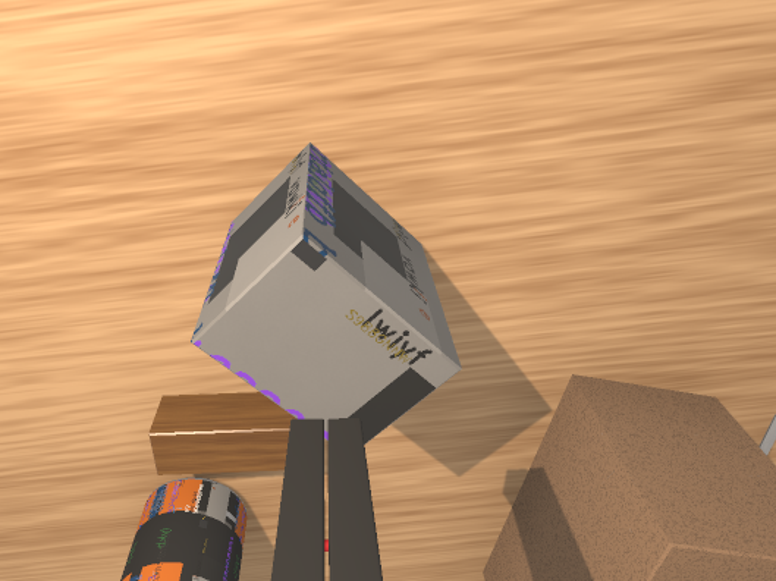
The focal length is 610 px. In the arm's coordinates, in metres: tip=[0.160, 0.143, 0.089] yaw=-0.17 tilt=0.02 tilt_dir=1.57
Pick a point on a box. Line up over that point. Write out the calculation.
Box: at (326, 302)
Spot straight below the gripper: (325, 328)
Gap right in the picture ≈ 0.000 m
Gap up in the picture ≈ 0.009 m
Picture right, in the arm's axes = (cos(yaw), sin(yaw)) = (cos(-0.17), sin(-0.17)) = (0.986, -0.169)
Picture up, in the arm's axes = (-sin(yaw), cos(yaw)) = (0.169, 0.986)
Move = gap right × picture right + gap up × picture up = 0.000 × (0.986, -0.169) + 0.009 × (0.169, 0.986) = (0.002, 0.009) m
Goal = tip + move = (0.160, 0.143) + (0.002, 0.009) = (0.162, 0.152) m
Length of the move = √(0.002² + 0.009²) = 0.009 m
Lined up already (within 0.02 m)? 0.009 < 0.02, so yes
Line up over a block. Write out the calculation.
Block: at (219, 433)
Spot straight below the gripper: (325, 328)
Gap right in the picture ≈ -0.047 m
Gap up in the picture ≈ -0.093 m
Picture right, in the arm's axes = (cos(yaw), sin(yaw)) = (cos(-0.17), sin(-0.17)) = (0.986, -0.169)
Picture up, in the arm's axes = (-sin(yaw), cos(yaw)) = (0.169, 0.986)
Move = gap right × picture right + gap up × picture up = -0.047 × (0.986, -0.169) + (-0.093) × (0.169, 0.986) = (-0.062, -0.084) m
Goal = tip + move = (0.160, 0.143) + (-0.062, -0.084) = (0.098, 0.059) m
Length of the move = √((-0.062)² + (-0.084)²) = 0.104 m
Lined up already (within 0.02 m)? 0.104 ≥ 0.02, so no
